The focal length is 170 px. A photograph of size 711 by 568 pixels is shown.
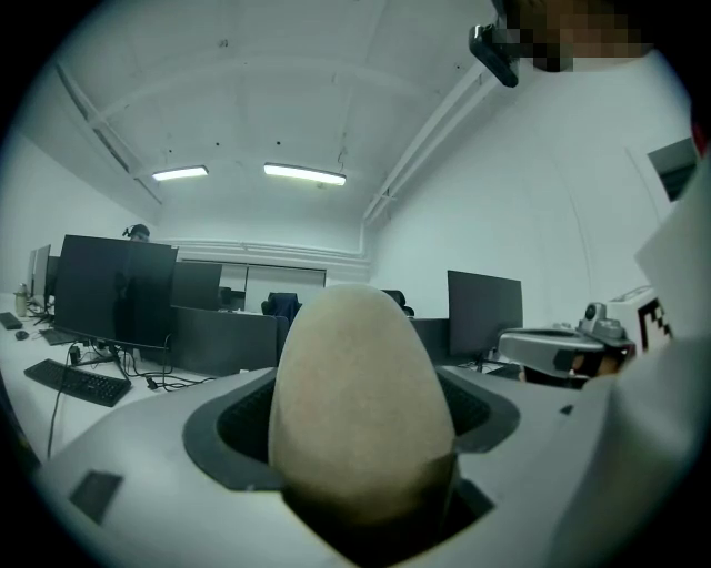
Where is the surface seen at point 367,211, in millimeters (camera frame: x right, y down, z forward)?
(203, -1361, 2955)

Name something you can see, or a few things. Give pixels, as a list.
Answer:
- glasses case (361, 405)

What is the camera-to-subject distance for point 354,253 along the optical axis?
3154 millimetres

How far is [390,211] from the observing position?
3004mm

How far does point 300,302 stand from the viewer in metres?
3.52

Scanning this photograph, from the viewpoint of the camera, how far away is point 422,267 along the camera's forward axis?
80.87 inches

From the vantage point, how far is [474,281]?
687mm

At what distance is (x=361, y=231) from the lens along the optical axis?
3214mm

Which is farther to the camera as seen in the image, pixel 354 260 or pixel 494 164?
pixel 354 260

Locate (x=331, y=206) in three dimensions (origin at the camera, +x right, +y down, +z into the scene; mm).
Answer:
(-561, -1782, 3612)

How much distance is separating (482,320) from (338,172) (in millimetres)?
3060

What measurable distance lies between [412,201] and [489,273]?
1.64 m

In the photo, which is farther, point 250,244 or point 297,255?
point 297,255

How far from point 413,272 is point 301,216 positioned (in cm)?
265.2

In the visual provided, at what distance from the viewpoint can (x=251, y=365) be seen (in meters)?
0.49

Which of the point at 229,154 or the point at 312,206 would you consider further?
the point at 312,206

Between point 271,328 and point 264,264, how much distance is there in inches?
130.88

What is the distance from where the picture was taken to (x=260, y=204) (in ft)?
10.44
